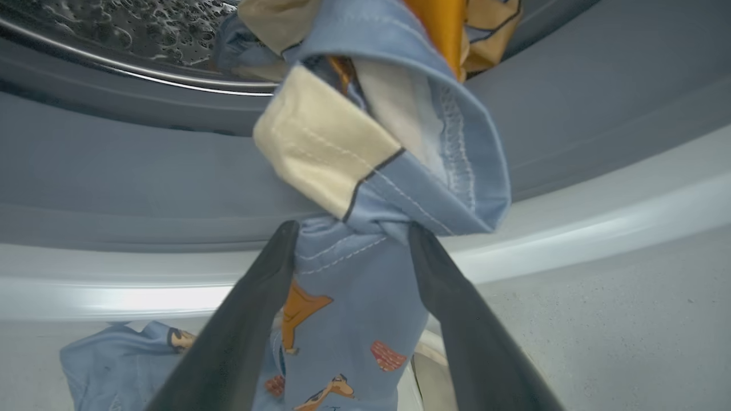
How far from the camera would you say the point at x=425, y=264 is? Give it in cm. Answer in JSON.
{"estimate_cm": 8.6}
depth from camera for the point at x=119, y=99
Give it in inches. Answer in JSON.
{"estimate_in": 4.7}
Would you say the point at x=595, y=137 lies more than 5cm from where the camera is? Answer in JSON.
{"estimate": true}
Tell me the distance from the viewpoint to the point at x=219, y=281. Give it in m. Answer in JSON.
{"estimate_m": 0.169}
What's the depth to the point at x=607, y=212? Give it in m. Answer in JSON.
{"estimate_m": 0.117}
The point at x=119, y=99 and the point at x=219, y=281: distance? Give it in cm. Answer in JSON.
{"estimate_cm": 10.9}
